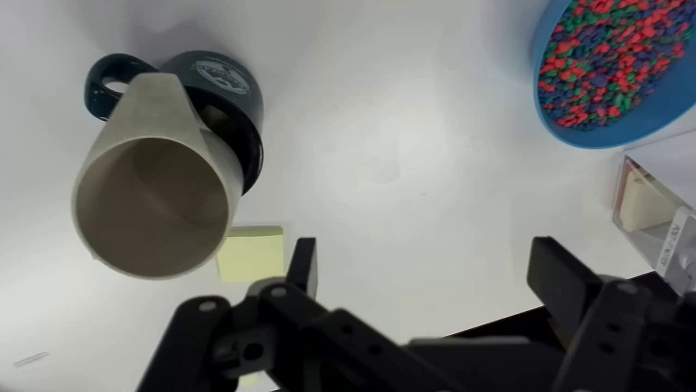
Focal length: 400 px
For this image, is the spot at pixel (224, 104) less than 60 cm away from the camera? Yep
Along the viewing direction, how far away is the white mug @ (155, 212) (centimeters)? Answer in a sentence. The estimated depth of the white mug @ (155, 212) from the camera is 29.3 cm.
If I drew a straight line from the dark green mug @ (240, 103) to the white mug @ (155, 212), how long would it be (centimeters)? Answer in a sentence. Between the dark green mug @ (240, 103) and the white mug @ (155, 212), the distance is 10.1 cm.
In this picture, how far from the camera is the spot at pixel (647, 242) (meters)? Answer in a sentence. In camera coordinates, the spot at pixel (647, 242) has a depth of 0.483 m.
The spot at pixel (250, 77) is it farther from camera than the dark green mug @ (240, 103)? Yep
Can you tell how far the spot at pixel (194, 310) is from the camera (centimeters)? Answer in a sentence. The depth of the spot at pixel (194, 310) is 10.5 cm.
